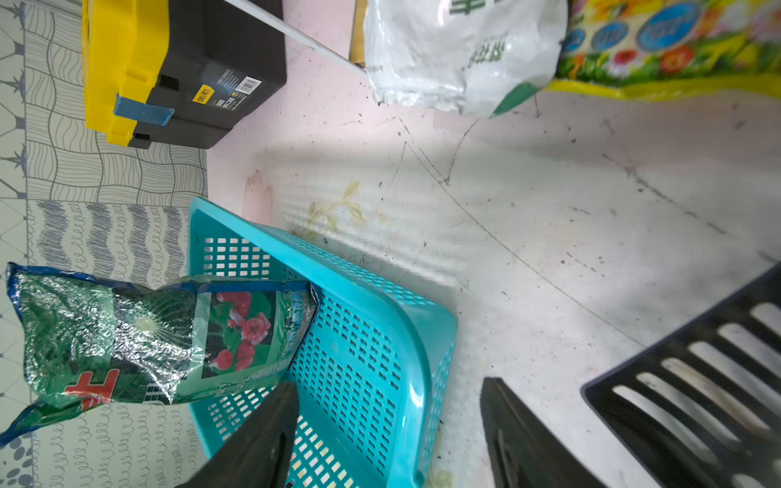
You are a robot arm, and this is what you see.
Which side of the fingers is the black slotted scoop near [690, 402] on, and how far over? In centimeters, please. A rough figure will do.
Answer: right: 14 cm
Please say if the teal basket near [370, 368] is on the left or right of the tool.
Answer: left
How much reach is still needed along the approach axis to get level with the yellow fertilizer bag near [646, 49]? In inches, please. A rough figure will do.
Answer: 2 in
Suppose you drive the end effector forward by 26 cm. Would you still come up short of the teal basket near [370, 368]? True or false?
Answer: false
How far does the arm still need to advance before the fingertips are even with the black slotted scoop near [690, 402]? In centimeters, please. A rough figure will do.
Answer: 2 cm
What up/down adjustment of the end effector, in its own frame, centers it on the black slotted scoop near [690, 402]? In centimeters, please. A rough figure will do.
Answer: down: 3 cm
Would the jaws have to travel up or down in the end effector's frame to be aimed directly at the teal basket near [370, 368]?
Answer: down
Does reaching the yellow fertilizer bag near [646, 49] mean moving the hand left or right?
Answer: right
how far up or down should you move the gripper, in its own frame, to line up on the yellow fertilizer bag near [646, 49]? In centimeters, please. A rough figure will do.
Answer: up: 10 cm
